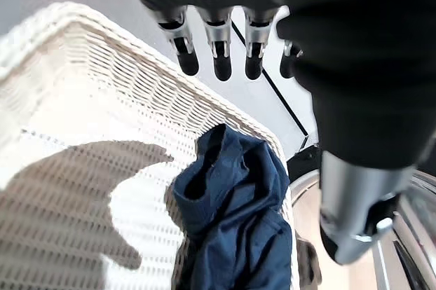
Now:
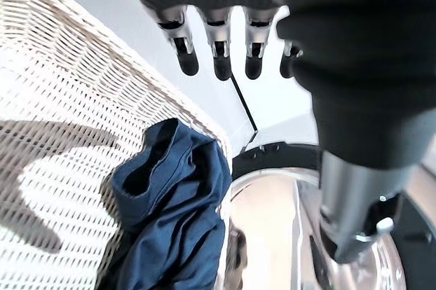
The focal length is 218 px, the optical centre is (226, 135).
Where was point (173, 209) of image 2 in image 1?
[234, 213]
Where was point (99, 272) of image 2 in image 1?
[173, 280]
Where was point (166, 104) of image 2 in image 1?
[212, 111]
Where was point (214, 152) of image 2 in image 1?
[266, 153]
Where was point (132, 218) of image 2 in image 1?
[196, 224]
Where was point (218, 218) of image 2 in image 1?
[282, 221]
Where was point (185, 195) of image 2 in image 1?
[243, 198]
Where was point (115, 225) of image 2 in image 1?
[181, 233]
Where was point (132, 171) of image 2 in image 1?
[190, 178]
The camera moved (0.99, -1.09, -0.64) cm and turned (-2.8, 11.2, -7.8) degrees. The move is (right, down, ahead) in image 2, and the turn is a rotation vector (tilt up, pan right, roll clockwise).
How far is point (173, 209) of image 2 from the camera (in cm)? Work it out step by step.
In image 1: (234, 213)
Lens distortion: small
Corrected for the turn = (234, 213) rotated by (2.8, -11.2, 7.8) degrees = (181, 200)
Parallax in y = 200 - 209 = -9 px, too small to triangulate
Depth ≈ 23.0 cm
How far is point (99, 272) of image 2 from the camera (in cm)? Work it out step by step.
In image 1: (173, 280)
Lens distortion: small
Corrected for the turn = (173, 280) rotated by (2.8, -11.2, 7.8) degrees = (107, 264)
Parallax in x = 107 - 99 = 8 px, too small to triangulate
Depth ≈ 20.1 cm
